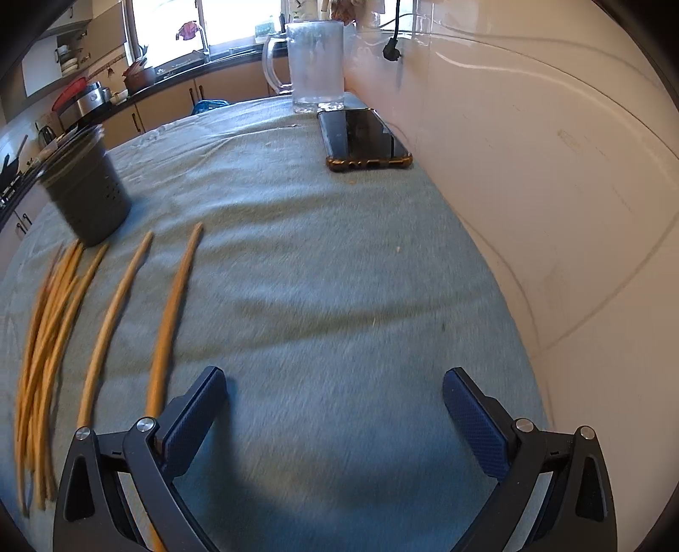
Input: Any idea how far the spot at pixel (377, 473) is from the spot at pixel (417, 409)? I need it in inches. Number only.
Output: 1.3
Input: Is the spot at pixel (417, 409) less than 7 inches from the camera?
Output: Yep.
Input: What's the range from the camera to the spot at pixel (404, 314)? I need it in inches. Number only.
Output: 5.2
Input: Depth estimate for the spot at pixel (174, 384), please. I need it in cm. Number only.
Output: 10.9
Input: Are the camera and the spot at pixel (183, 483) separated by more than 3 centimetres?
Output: Yep.
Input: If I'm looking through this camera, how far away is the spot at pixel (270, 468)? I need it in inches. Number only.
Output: 3.5
